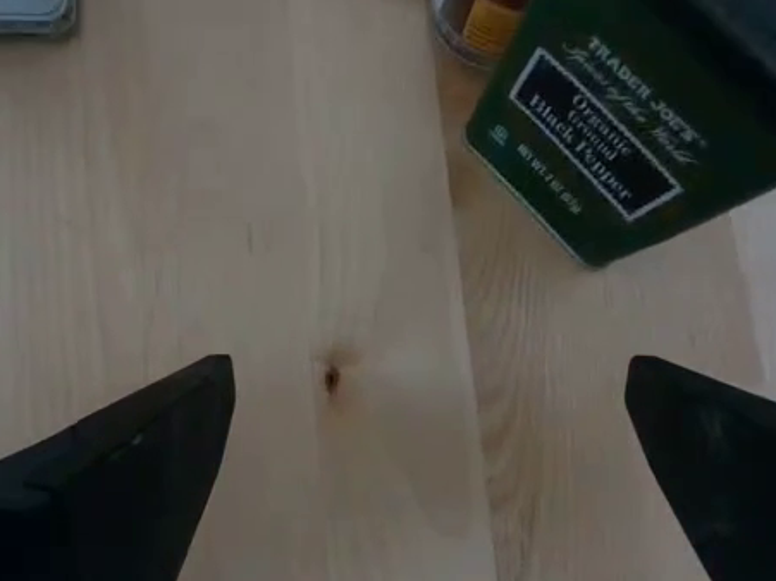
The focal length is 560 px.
Operator: Ignoring left-right and up-down, how far ahead of the fingers along the gripper's pointing direction is the green tin at pixel x=668, y=93? A rough figure will do.
Robot: It's 1 cm.
Operator: Quick one: lateral offset from the jaws to the green tin at pixel x=668, y=93? A rough figure will do.
Robot: About 4 cm right, I think.
Operator: Robot, how far up or down in your own frame do you need to shift to line up with the green tin at pixel x=668, y=93? A rough figure will do.
Robot: 5 cm up in the tool frame.
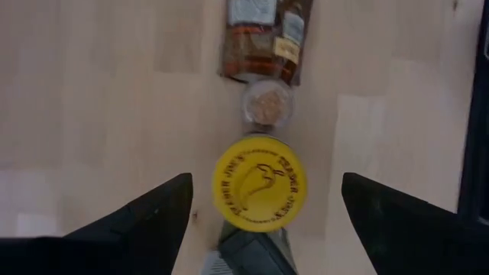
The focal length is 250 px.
Operator: Ignoring left-right and up-down, how far ahead of the fingers along the gripper's pointing direction is the small saffron jar at pixel x=267, y=103? A rough figure will do.
Robot: It's 7 cm.
Operator: Robot, how far up or down in your own frame do you need to shift to line up with the small saffron jar at pixel x=267, y=103? A rough figure will do.
Robot: 2 cm up in the tool frame.
